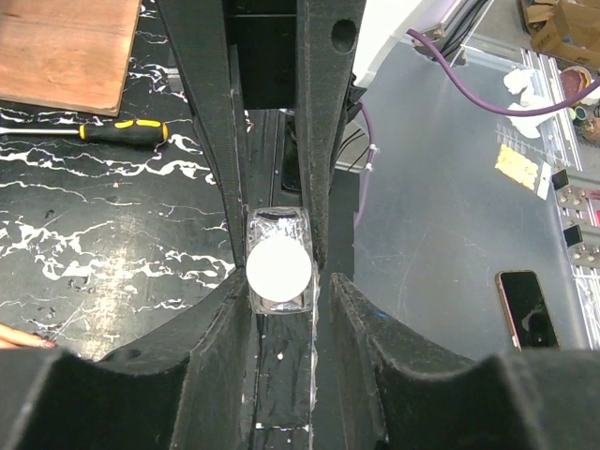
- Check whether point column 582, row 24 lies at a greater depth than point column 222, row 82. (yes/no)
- Yes
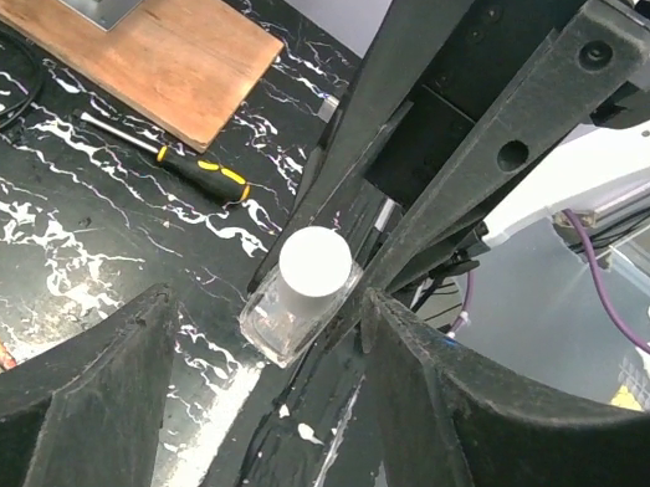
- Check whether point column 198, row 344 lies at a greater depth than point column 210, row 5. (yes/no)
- No
